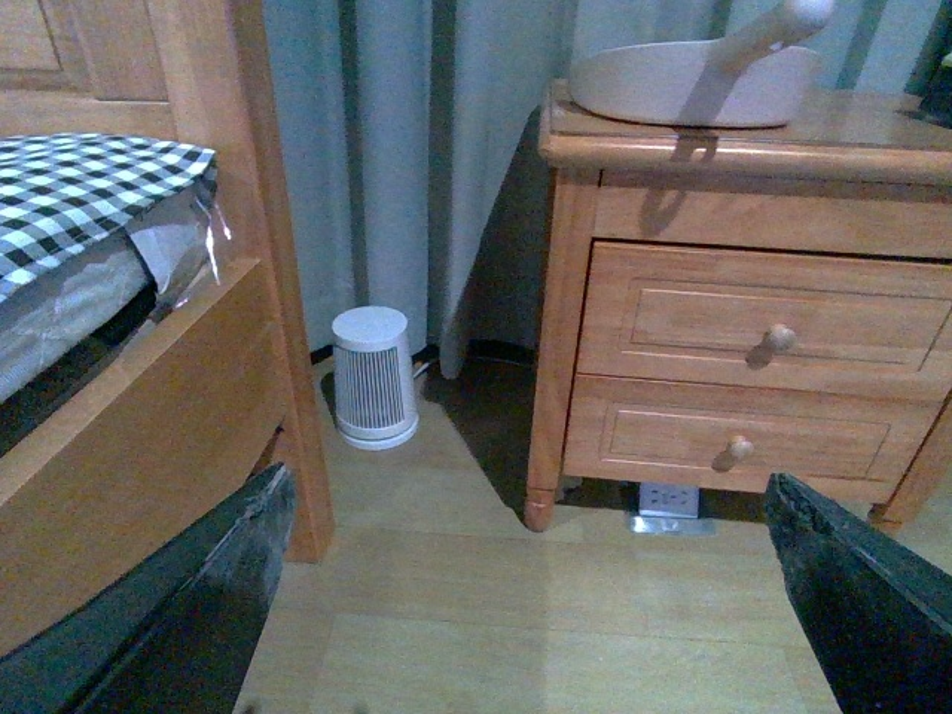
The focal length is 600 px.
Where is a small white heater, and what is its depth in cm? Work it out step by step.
Pixel: (374, 377)
Opposite edges: (363, 306), (381, 449)
Apparent span = √((381 − 363)² + (449 − 306)²) = 144 px
Physical span ≈ 21.8 cm
Depth = focal length × physical span / apparent span = 600 × 21.8 / 144 = 90.8 cm
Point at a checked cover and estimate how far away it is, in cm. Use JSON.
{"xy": [82, 185], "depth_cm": 34.6}
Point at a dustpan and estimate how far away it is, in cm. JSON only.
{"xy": [692, 82], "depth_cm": 50.3}
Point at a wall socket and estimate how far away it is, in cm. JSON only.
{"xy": [668, 499], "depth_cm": 80.5}
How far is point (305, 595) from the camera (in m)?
0.694
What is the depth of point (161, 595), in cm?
7.0
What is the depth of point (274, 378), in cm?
55.1
